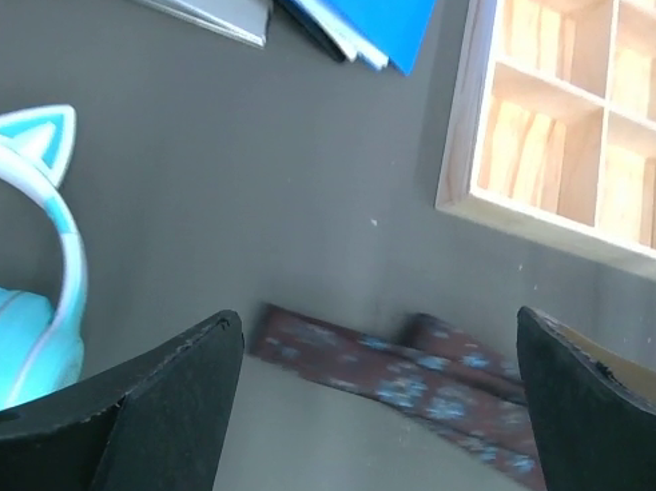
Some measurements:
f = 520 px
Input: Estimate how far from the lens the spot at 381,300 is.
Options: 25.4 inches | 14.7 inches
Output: 14.7 inches
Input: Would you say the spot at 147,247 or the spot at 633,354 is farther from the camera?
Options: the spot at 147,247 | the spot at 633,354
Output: the spot at 633,354
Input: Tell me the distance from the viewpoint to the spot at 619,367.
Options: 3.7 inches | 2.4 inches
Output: 3.7 inches
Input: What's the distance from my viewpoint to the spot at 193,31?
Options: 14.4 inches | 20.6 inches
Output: 14.4 inches
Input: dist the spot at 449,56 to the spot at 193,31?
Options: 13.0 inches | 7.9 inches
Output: 7.9 inches
